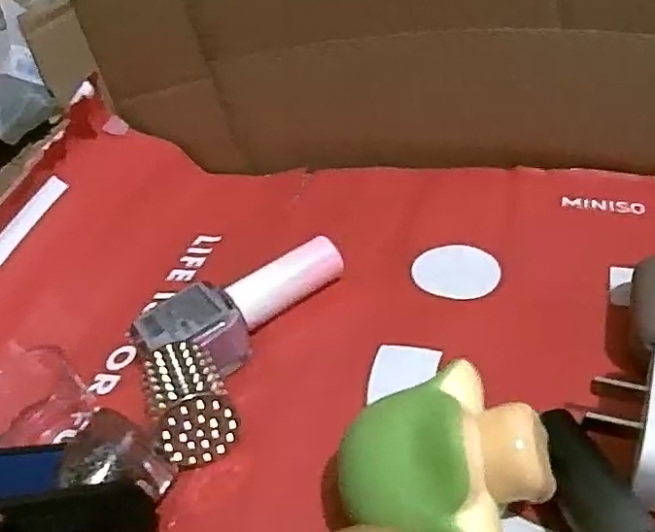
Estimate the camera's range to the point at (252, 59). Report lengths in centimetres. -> 27.5
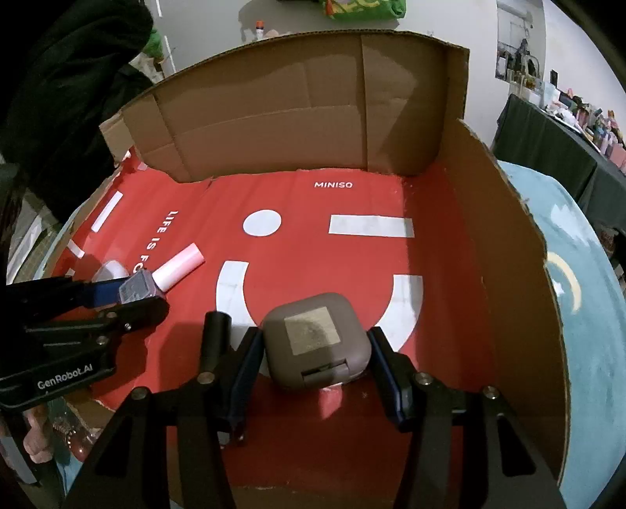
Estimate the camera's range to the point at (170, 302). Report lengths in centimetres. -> 15.5
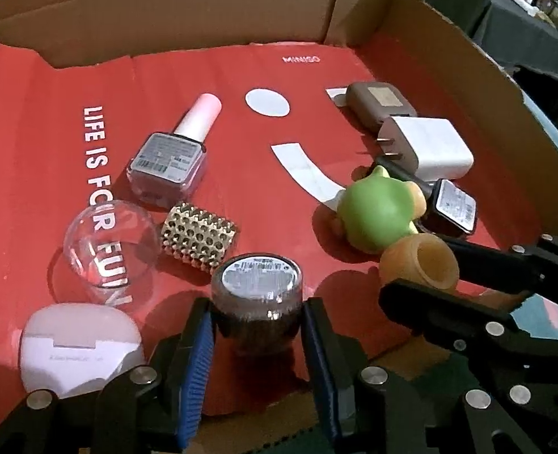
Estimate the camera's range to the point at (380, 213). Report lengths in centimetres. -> 16.4
